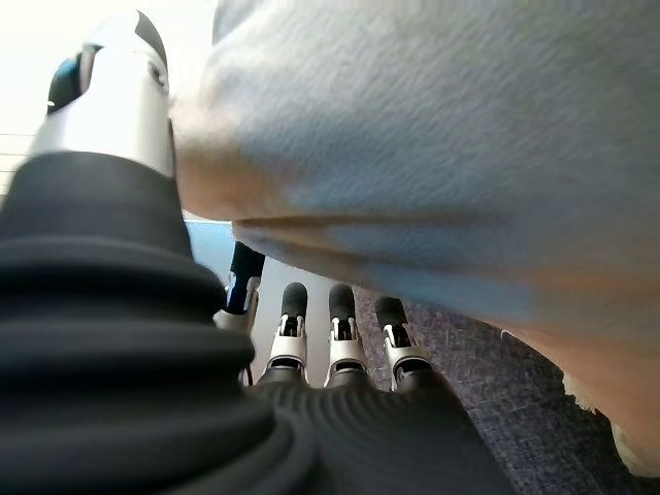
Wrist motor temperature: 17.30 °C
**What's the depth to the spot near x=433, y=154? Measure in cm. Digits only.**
5.6

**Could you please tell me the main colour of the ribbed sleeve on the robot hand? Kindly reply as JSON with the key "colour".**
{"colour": "black"}

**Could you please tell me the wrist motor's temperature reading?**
17.30 °C

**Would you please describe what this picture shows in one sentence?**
A black and silver robotic hand with its fingers extended is seen close up beside a large, soft, fuzzy item in grey-blue and tan, with a dark grey textured surface behind.

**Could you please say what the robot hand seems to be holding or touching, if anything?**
Possibly a soft, fuzzy item; contact is unclear

